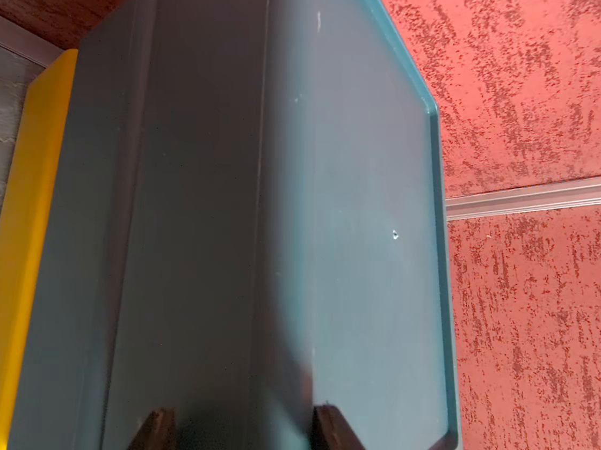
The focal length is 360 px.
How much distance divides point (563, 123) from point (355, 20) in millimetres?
379

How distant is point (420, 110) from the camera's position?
23.1 cm

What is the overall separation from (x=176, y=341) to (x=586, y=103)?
453mm

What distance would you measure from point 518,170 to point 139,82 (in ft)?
1.911

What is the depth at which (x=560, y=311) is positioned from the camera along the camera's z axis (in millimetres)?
637

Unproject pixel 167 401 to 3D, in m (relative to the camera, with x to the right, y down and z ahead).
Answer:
(-0.037, 0.045, 0.095)

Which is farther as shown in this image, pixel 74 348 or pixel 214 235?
pixel 74 348

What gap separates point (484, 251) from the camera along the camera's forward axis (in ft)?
2.309

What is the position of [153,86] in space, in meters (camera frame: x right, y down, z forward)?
(-0.058, -0.051, 0.133)

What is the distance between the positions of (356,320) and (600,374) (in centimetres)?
64.5

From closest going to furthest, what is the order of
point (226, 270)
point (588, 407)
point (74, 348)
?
point (226, 270), point (74, 348), point (588, 407)

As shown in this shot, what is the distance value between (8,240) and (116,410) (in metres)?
0.141

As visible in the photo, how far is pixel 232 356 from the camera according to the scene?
0.281 ft

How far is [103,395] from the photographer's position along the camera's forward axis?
0.374ft

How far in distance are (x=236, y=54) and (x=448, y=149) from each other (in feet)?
1.481

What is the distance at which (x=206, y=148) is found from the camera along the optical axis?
0.108m

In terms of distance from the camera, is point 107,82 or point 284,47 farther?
point 107,82

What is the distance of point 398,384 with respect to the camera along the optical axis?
0.523ft

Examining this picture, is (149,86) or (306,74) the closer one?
(306,74)

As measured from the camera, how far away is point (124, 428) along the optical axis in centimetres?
10.3

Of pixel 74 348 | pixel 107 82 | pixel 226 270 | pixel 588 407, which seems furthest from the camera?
pixel 588 407

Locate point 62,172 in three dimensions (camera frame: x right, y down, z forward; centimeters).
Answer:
(-11.9, -2.5, 16.4)

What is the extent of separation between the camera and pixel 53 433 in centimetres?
12.2
